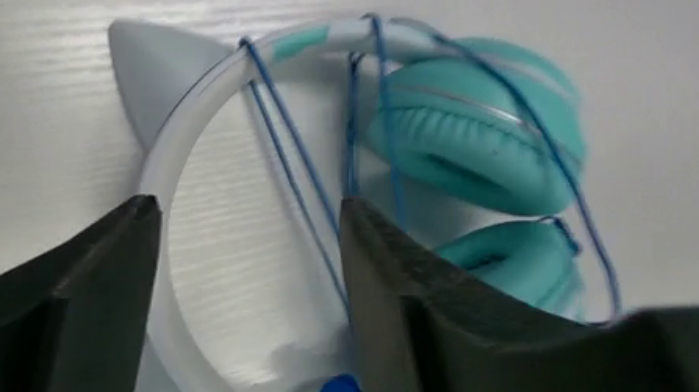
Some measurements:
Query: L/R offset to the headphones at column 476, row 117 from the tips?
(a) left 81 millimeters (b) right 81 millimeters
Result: (b) right 81 millimeters
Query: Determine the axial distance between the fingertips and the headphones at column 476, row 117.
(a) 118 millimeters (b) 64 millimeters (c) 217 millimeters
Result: (b) 64 millimeters
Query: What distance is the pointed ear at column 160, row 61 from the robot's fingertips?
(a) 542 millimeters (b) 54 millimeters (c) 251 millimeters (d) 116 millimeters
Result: (d) 116 millimeters
